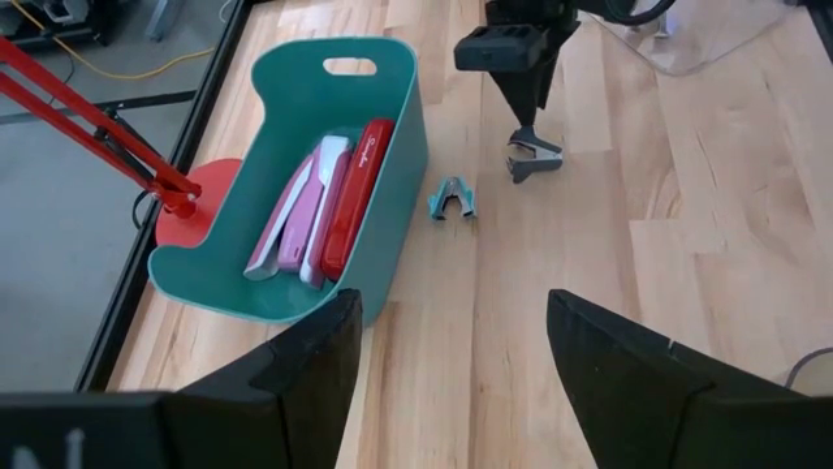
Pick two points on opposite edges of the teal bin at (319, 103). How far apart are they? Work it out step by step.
True size ~ 28.8 cm
Edges: (255, 319), (342, 38)
Size in pixels = sqrt((342 - 255)**2 + (319 - 38)**2) = 294 px
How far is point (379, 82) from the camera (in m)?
0.430
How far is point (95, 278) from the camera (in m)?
1.707
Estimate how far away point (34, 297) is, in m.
1.742
